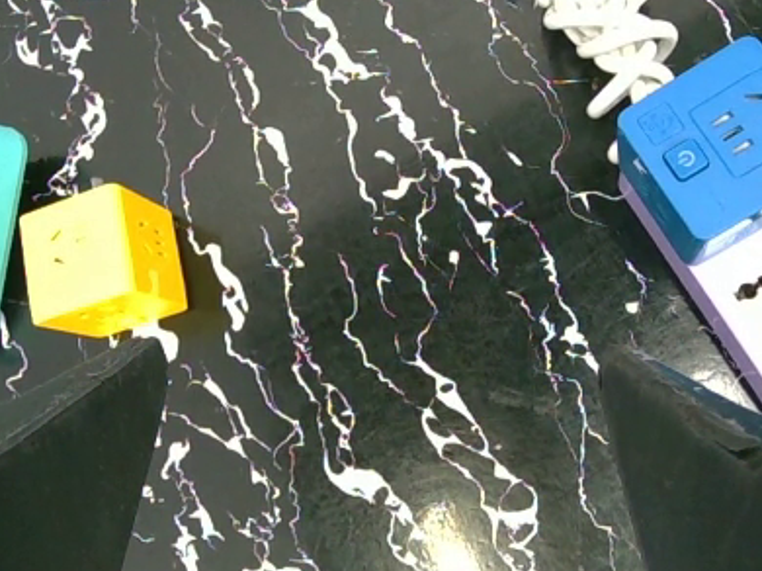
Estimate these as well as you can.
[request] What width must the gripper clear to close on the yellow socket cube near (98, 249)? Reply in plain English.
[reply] About 7.7 centimetres across.
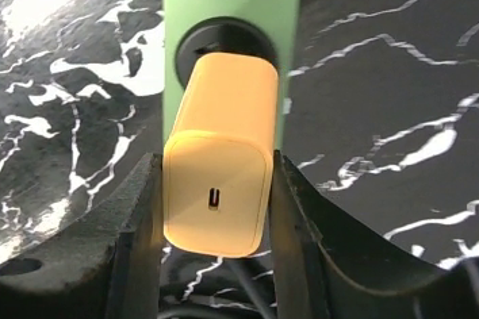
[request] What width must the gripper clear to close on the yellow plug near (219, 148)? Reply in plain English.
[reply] About 2.6 centimetres across.
